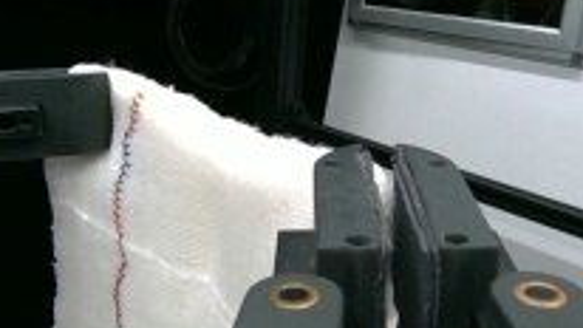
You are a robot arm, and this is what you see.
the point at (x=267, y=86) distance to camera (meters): 1.432
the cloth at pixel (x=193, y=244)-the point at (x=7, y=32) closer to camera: cloth at pixel (x=193, y=244)
